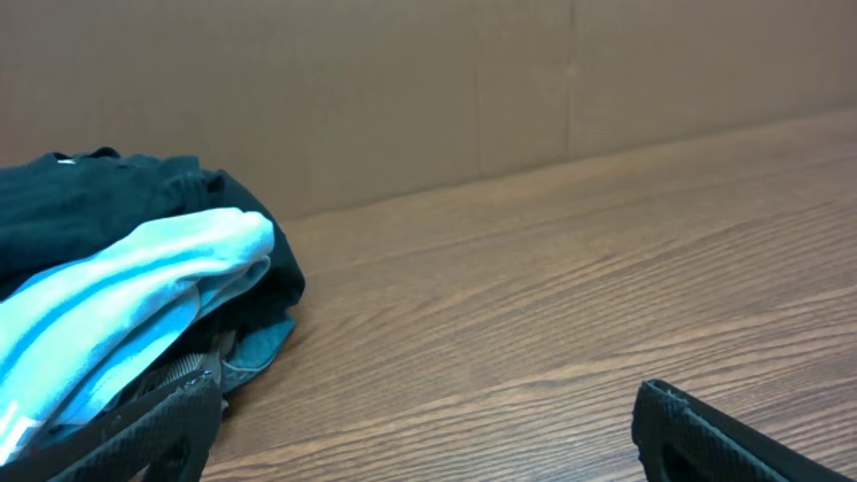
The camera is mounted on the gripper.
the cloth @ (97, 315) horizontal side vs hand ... Left
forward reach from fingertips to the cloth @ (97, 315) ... 0.12 m
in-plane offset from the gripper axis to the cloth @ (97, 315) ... Left: 0.18 m, then down: 0.07 m
